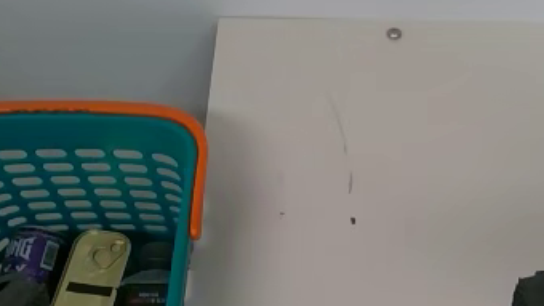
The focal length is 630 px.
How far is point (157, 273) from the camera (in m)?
0.57
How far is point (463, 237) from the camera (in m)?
0.50
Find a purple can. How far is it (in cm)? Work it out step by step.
Pixel: (31, 253)
Endpoints: (9, 246), (57, 263)
Apparent size = √((57 - 9)² + (263 - 246)²) = 51 px
Real size ≈ 4.8 cm
Depth = focal length · real size / apparent size = 630 · 4.8 / 51 = 59.3 cm
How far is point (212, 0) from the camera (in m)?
0.59
